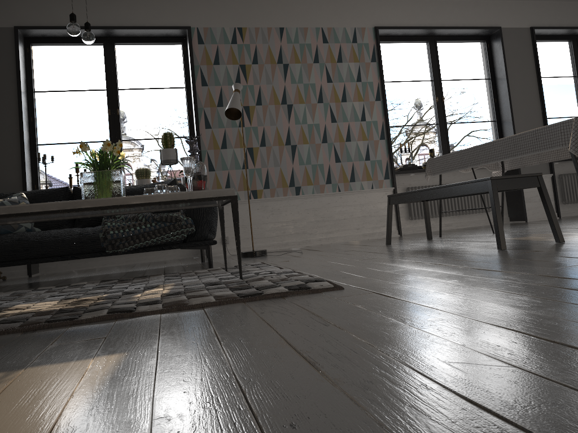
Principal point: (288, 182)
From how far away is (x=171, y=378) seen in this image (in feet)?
3.36

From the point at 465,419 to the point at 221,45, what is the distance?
5532mm

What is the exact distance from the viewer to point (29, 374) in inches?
46.2

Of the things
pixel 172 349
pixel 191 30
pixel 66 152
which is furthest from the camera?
pixel 66 152

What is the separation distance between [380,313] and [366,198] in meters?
4.57

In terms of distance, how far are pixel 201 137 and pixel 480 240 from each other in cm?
314

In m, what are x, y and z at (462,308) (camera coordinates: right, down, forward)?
(0.50, 0.36, 1.43)

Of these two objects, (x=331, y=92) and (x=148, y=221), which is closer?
(x=148, y=221)

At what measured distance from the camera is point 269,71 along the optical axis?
588 centimetres

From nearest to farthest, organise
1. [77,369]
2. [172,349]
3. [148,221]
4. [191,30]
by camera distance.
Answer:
[77,369] < [172,349] < [148,221] < [191,30]

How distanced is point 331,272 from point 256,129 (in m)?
3.31

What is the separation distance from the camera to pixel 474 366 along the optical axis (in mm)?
913

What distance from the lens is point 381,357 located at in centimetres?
103

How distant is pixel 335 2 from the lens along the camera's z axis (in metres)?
6.18

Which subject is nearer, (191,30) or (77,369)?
(77,369)

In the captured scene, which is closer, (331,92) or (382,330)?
(382,330)

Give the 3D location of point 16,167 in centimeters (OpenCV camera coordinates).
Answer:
(-280, -15, 514)

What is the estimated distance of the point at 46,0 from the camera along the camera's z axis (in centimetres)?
537

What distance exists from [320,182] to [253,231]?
99 cm

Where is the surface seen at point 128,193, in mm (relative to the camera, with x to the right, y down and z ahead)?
(-1381, 97, 4294)

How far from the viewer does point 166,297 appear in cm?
216

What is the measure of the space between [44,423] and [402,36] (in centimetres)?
648

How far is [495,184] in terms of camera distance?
3.15m
